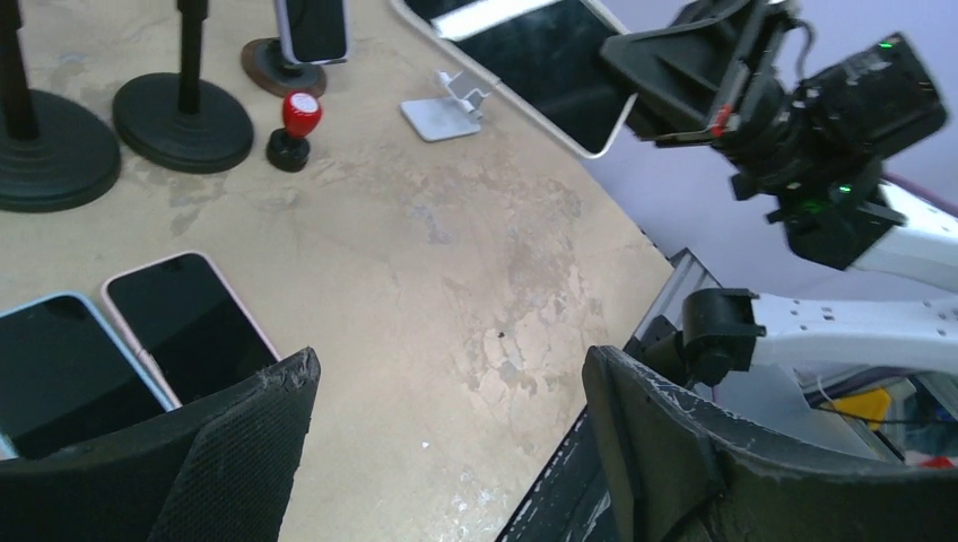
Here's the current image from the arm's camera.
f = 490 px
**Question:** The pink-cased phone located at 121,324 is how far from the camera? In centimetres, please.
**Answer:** 32.9

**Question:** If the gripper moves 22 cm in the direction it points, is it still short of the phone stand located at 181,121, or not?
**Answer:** yep

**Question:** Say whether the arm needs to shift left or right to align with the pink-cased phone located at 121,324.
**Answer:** left

